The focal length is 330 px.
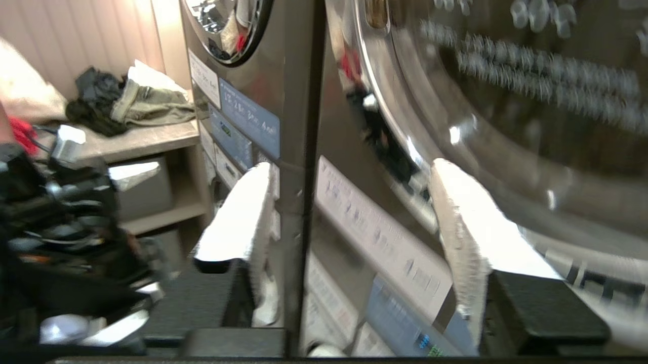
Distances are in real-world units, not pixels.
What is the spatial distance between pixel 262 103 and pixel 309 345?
62.7 cm

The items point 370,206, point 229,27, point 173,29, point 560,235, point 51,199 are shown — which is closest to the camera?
point 560,235

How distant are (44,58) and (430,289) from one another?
1579 millimetres

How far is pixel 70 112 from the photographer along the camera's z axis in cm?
122.7

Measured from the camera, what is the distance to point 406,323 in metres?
0.454

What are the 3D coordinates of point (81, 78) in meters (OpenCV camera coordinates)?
(-0.986, -0.421, 1.325)

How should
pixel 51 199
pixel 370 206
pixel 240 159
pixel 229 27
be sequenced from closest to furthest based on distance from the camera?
pixel 370 206 < pixel 51 199 < pixel 229 27 < pixel 240 159

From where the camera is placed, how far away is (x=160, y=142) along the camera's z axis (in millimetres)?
1215

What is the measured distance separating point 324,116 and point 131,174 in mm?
336

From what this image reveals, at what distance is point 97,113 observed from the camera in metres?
1.226

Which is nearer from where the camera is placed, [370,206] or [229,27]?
[370,206]

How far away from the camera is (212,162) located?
1.083m

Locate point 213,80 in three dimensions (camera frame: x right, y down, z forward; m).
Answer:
(-0.270, -0.249, 0.799)

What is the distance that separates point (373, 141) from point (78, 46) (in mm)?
1432

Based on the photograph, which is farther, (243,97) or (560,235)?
(243,97)

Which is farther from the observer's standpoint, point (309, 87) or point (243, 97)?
point (243, 97)

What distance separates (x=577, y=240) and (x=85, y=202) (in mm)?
627

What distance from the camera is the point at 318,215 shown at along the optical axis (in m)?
0.584

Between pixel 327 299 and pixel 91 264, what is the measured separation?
0.425m

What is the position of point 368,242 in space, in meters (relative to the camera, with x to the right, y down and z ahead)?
(0.062, 0.086, 0.470)

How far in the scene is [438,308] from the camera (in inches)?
15.40

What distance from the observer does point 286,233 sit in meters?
0.800

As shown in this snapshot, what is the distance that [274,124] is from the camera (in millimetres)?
636
